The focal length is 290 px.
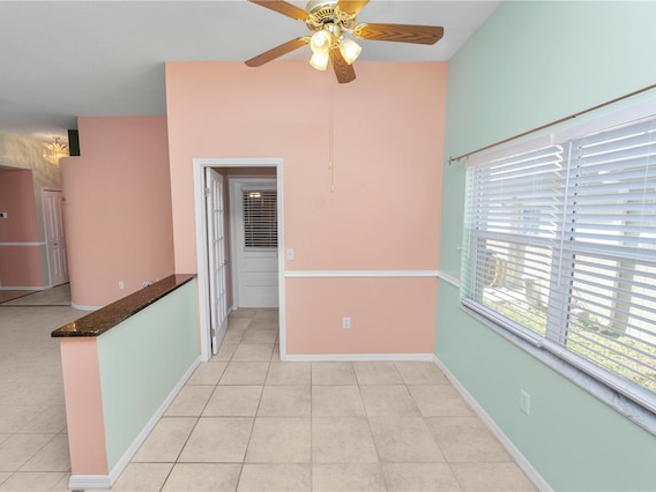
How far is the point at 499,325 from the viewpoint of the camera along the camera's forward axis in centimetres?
203

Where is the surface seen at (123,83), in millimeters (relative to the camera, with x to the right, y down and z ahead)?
(-2178, -1719, 2927)

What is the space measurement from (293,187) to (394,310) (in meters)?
1.58

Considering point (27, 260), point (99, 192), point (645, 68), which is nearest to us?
point (645, 68)

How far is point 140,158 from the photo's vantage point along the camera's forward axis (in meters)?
4.06

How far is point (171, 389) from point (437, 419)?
206cm

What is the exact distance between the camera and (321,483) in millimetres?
1611

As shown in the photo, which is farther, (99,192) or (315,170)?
(99,192)

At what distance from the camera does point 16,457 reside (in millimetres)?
1682

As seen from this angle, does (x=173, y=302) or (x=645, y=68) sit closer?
(x=645, y=68)

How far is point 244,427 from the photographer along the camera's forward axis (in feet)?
6.58

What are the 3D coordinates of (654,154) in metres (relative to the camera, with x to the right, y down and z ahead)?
(1.22, -0.35, 1.16)

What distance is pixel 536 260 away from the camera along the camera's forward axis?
173 centimetres

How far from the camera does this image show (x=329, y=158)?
2741 millimetres

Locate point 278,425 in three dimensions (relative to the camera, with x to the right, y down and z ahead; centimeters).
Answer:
(-36, 128, 204)

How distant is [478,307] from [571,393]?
2.76ft

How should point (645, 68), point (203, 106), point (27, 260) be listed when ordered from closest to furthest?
point (645, 68) → point (203, 106) → point (27, 260)

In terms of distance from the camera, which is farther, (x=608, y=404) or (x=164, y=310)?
(x=164, y=310)

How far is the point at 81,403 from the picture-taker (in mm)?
1476

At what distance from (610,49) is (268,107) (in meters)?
2.26

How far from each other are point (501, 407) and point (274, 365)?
1.90 metres

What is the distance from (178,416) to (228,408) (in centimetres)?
36

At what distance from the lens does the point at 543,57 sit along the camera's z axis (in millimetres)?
1650
